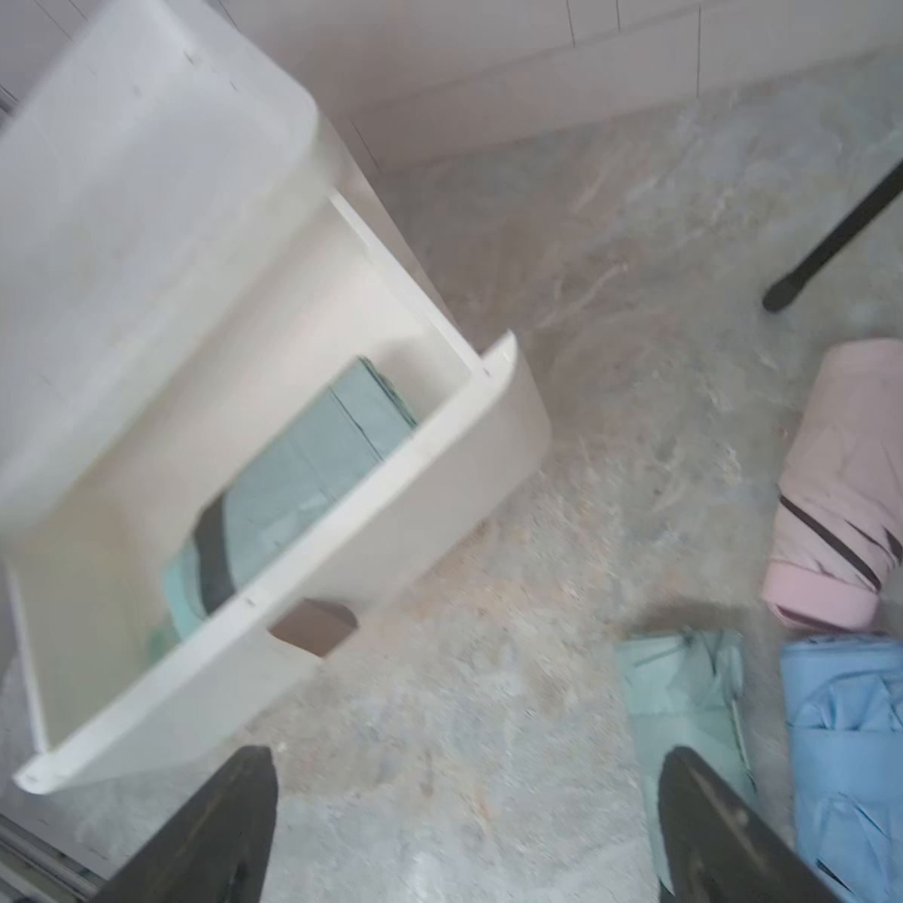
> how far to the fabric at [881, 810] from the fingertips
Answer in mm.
Looks like 271mm.
